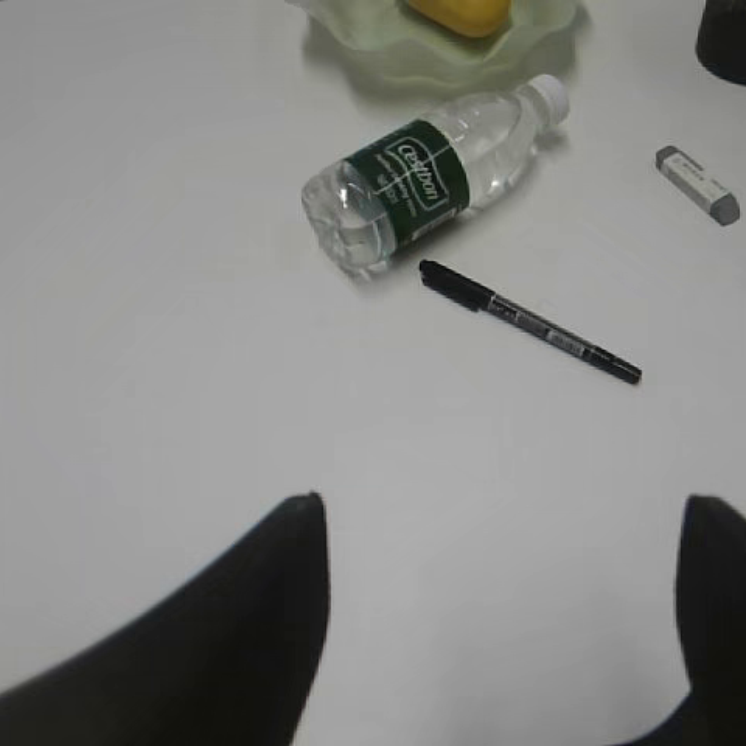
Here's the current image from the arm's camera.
> Jaw opening for the bottle near x=463, y=154?
A. 27 mm
B. 111 mm
C. 14 mm
D. 55 mm
D
